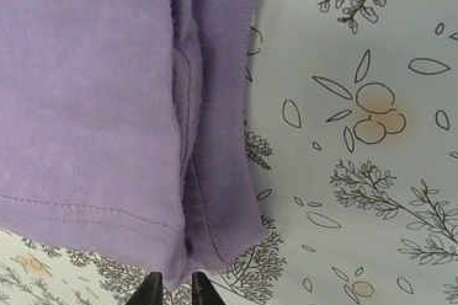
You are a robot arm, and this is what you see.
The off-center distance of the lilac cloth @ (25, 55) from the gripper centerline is 4.2cm to the left.
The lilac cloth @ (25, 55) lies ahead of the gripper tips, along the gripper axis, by 4.1cm.
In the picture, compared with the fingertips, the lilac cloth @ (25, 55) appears higher.
